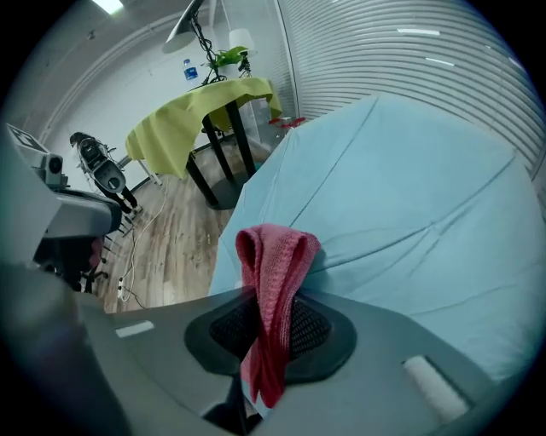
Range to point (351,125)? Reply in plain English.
Depth: 17 cm.
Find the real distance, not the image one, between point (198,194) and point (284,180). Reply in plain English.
140 cm
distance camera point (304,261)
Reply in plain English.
I'd say 9 cm.
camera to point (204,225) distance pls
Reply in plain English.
Estimated at 100 cm.
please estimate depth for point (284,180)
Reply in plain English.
It's about 24 cm away.
